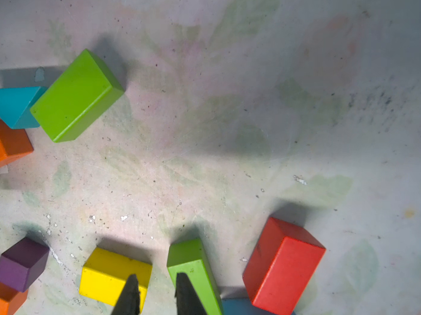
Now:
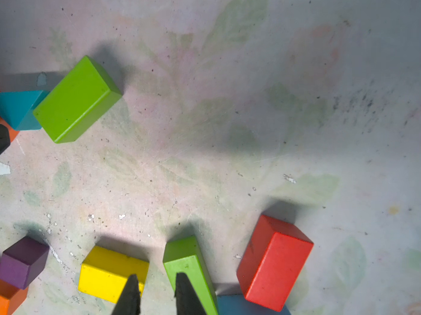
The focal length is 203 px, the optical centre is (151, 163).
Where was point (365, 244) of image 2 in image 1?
[377, 248]
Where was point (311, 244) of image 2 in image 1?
[323, 249]
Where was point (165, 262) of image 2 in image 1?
[169, 265]
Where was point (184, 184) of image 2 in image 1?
[189, 185]
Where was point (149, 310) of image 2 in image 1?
[152, 312]
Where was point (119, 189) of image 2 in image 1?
[121, 190]
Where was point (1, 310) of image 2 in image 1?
[0, 313]
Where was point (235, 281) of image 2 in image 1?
[241, 284]
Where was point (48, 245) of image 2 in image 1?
[48, 247]
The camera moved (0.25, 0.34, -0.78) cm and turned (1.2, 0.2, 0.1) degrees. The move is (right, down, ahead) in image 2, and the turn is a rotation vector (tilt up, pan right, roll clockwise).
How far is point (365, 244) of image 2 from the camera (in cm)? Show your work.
In image 1: (377, 248)
Lens distortion: small, but non-square pixels can throw off triangulation
Estimated depth ≈ 16.8 cm
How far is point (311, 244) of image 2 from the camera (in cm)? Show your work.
In image 1: (323, 249)
Lens distortion: small, but non-square pixels can throw off triangulation
Estimated depth ≈ 14.7 cm
